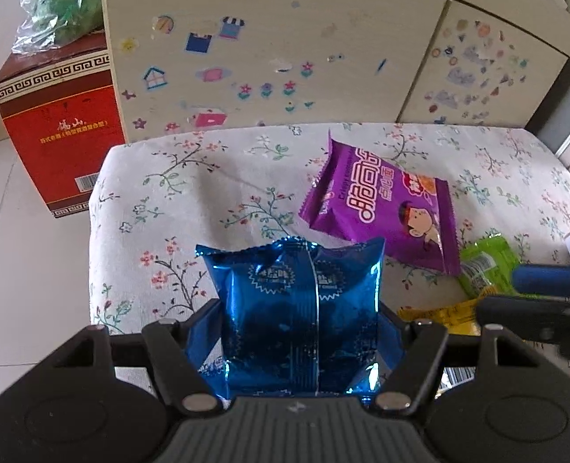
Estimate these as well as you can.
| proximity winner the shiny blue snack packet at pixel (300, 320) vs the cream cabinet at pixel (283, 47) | the shiny blue snack packet |
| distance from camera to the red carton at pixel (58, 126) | 0.371 m |
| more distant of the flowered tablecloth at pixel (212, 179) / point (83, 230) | point (83, 230) |
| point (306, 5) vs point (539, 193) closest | point (306, 5) |
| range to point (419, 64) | 0.262 m |
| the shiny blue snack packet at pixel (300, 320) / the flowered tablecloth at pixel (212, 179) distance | 0.151 m |
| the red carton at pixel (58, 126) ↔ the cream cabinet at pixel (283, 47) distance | 0.357 m |
